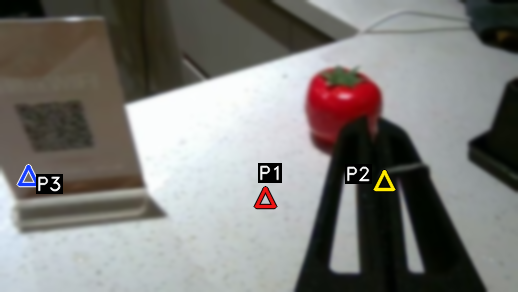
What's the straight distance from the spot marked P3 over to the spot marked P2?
Around 352 mm.
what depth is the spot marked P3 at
Around 384 mm.
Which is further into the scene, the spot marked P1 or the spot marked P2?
The spot marked P1.
